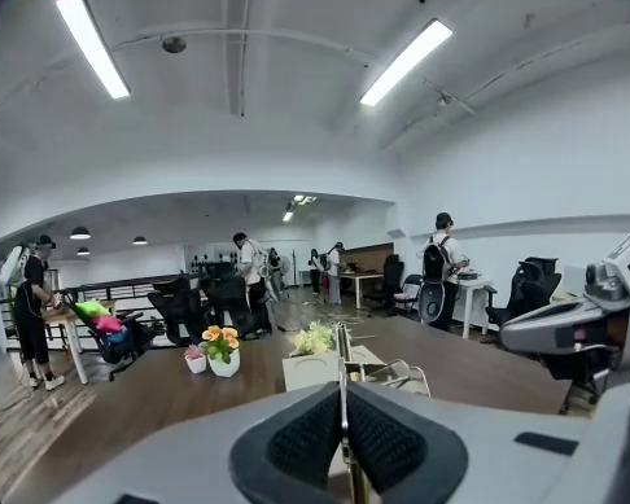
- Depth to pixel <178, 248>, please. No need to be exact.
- Around 4.1 metres
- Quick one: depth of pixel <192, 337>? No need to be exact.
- Around 1.7 metres
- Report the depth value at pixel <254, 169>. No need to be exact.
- Around 2.8 metres
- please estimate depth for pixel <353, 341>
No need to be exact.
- Around 0.7 metres
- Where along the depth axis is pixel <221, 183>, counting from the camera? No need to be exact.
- Around 2.6 metres
